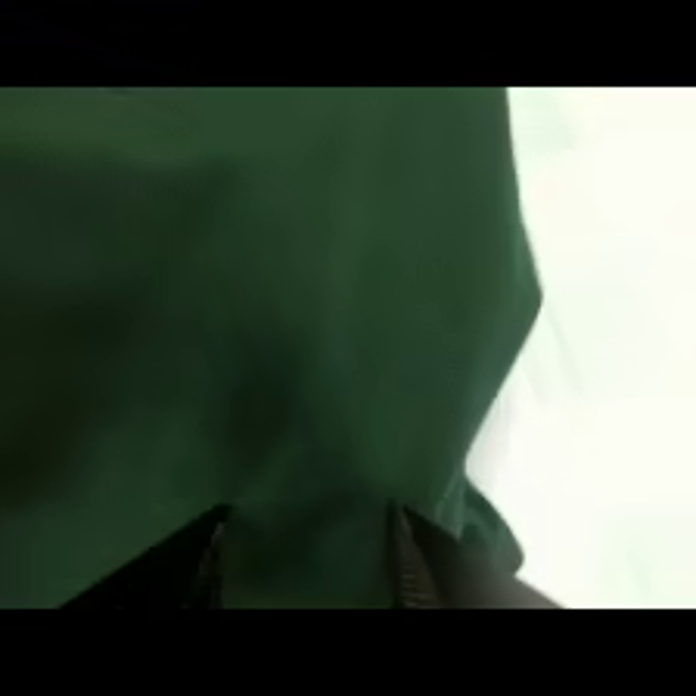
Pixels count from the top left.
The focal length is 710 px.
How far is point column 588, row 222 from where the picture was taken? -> 0.232 meters.
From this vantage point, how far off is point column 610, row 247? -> 0.232 meters.
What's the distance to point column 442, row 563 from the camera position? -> 0.153 meters.
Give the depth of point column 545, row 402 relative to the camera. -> 0.233 meters.
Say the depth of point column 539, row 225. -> 0.232 meters.
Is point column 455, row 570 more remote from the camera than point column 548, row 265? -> No.
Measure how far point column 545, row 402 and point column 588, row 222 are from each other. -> 0.060 meters.
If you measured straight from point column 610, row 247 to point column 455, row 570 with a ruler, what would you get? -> 0.137 meters.
